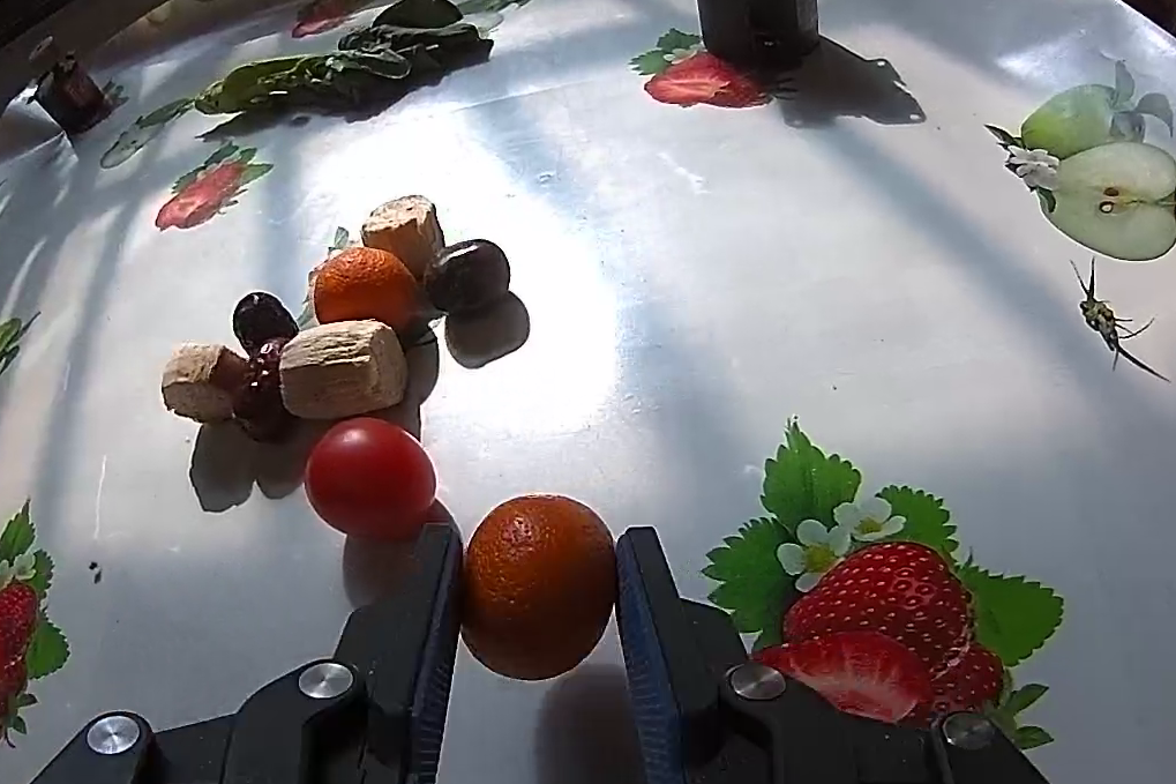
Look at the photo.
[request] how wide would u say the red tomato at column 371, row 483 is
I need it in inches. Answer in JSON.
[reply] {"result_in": 1.3}
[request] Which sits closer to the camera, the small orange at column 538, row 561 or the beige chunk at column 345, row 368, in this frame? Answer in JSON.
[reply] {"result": "small orange"}
